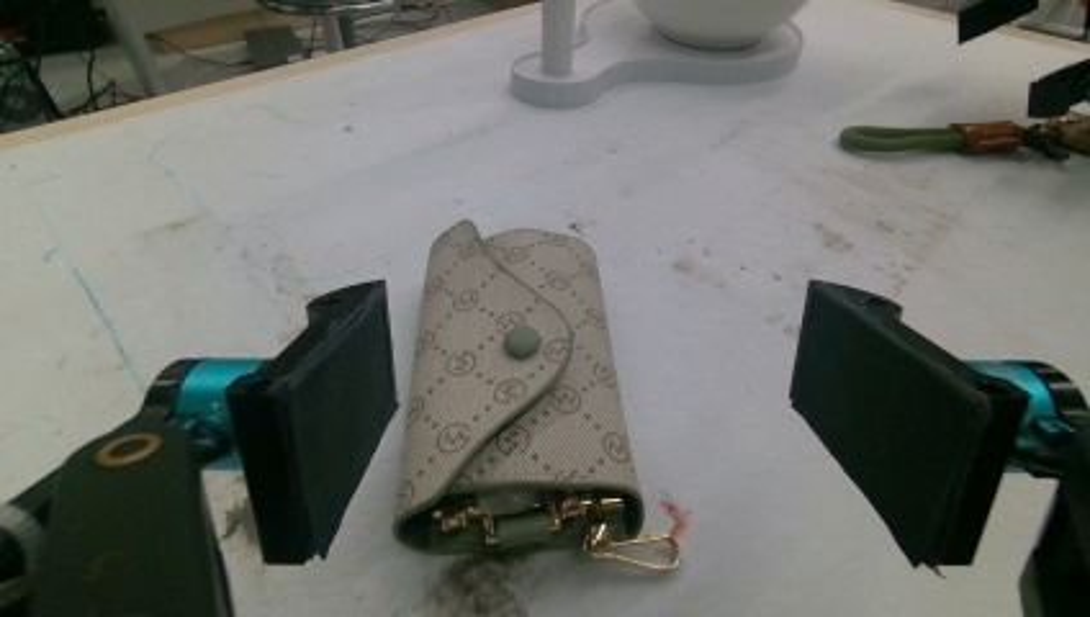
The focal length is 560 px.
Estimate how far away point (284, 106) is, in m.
0.34
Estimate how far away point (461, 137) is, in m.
0.31
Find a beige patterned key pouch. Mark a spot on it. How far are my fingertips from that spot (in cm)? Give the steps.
Where the fingertips would meet: at (592, 345), depth ≈ 11.4 cm
Beige patterned key pouch: at (515, 456), depth ≈ 13.7 cm
Forward = object depth - fingertip depth = 13.7 - 11.4 = 2.3 cm
Right of the fingertips ≈ -1.7 cm
Down from the fingertips ≈ 2.9 cm
Straight-line distance = √(forward² + right² + down²) = √(2.3² + (-1.7)² + 2.9²) = 4.1 cm
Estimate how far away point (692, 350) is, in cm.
20.0
